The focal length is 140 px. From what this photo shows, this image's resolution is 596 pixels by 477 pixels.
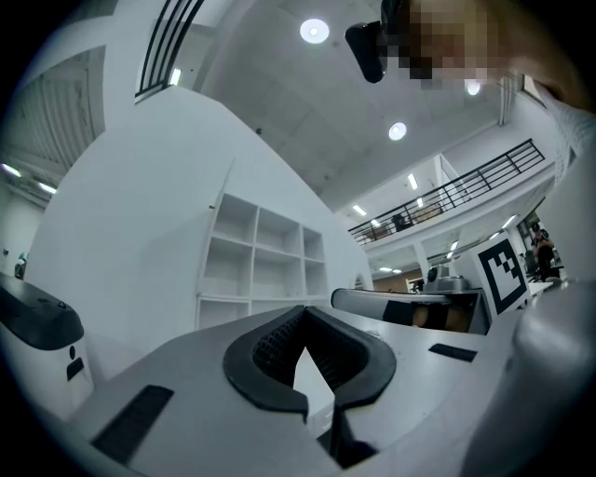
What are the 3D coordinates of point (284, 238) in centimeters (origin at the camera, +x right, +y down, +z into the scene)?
(-15.8, 0.5, 133.1)

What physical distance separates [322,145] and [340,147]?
584 mm

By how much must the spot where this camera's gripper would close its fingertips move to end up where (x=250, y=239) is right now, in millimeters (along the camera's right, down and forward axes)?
(-341, -37, 793)

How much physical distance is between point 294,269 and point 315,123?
13.117 feet

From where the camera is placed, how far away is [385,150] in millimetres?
3664

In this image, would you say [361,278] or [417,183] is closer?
[361,278]

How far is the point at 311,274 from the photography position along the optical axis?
52.47 inches

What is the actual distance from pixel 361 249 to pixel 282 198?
1932 mm

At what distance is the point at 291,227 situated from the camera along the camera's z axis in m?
1.26

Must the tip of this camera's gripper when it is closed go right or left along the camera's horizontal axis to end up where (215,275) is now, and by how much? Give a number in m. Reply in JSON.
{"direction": "left", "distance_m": 0.572}

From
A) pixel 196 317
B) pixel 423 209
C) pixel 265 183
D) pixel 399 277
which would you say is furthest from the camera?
pixel 399 277

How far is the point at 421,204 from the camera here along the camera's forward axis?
374.9 centimetres

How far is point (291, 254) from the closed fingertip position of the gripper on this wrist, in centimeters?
94.0

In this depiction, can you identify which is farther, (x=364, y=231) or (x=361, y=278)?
(x=364, y=231)

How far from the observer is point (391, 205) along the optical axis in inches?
189.21

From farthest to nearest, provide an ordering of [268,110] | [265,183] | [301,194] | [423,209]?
[423,209] > [268,110] > [301,194] > [265,183]

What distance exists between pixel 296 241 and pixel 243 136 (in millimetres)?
1587

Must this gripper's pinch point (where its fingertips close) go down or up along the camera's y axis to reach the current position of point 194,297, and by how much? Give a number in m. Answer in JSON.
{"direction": "down", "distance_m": 0.305}

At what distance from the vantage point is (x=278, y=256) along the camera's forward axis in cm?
104.0

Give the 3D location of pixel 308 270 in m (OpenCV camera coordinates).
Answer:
(0.075, 0.329, 1.370)

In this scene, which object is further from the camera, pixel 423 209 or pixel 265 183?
pixel 423 209

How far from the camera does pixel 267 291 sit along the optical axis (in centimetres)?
104.9

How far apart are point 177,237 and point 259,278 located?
0.65 meters

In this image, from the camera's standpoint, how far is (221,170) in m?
1.13

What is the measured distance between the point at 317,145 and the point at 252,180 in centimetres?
342.7

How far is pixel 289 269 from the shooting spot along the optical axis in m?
1.16

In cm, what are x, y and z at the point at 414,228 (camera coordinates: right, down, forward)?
(318.0, -24.6, 330.7)
